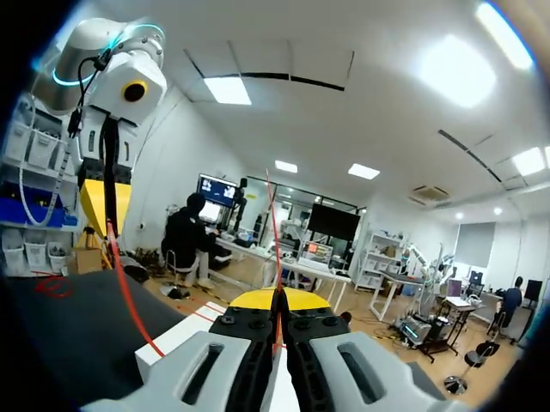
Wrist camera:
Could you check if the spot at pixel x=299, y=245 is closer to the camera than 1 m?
No
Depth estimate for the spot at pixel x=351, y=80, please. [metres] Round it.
1.4
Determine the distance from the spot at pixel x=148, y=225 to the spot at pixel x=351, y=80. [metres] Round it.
3.3
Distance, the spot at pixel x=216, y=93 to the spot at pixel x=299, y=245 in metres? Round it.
2.8
